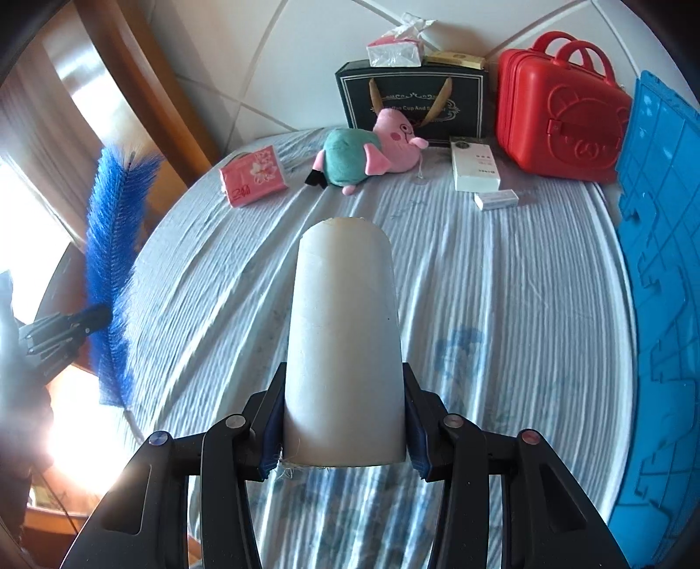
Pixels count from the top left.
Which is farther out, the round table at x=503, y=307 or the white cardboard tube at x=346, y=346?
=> The round table is further.
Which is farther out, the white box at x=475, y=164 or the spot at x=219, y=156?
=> The spot at x=219, y=156 is further.
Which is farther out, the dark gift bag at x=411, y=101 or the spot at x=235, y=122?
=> The spot at x=235, y=122 is further.
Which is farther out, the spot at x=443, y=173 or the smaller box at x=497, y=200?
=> The spot at x=443, y=173 is further.
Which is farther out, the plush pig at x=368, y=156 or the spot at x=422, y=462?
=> The plush pig at x=368, y=156 is further.
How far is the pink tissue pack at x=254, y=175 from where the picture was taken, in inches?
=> Depth: 17.6 inches.
